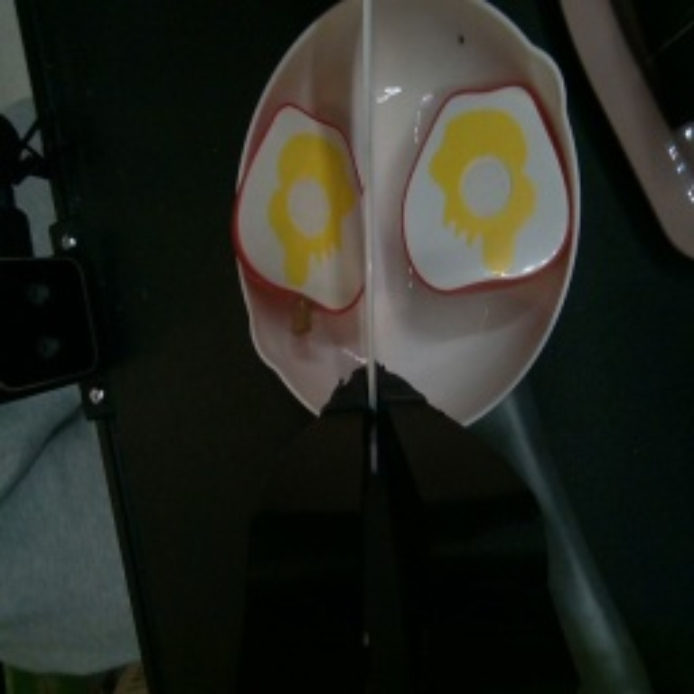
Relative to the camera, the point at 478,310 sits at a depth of sixteen centimetres.
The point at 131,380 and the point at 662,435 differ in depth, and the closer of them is the point at 662,435.
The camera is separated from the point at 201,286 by nineteen centimetres.
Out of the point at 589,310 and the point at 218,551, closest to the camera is the point at 589,310.
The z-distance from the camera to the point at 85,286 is nineteen centimetres.
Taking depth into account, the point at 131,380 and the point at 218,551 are seven centimetres apart.
